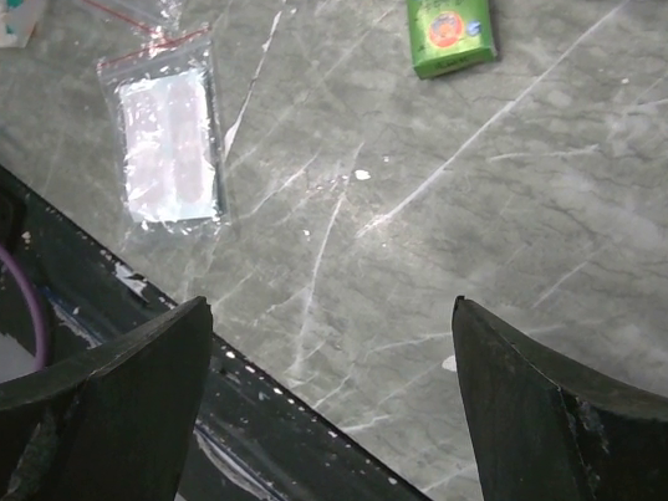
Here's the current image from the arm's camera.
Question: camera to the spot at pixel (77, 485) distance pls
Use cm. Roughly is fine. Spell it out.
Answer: eight centimetres

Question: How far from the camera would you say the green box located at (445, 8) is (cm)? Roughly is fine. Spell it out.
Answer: twenty-one centimetres

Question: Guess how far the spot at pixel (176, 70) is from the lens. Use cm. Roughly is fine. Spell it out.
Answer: thirty centimetres

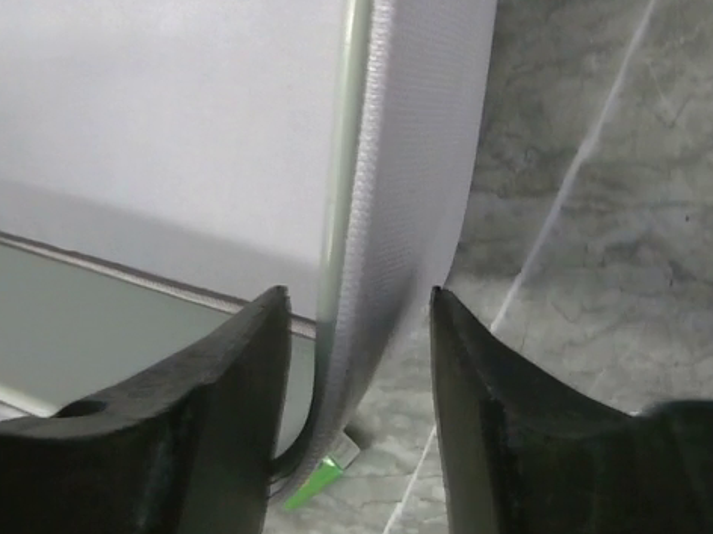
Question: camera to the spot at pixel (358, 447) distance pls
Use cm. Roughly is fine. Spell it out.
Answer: twenty-two centimetres

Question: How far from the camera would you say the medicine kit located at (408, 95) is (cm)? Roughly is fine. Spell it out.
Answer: eleven centimetres

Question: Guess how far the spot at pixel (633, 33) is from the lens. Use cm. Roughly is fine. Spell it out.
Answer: fourteen centimetres

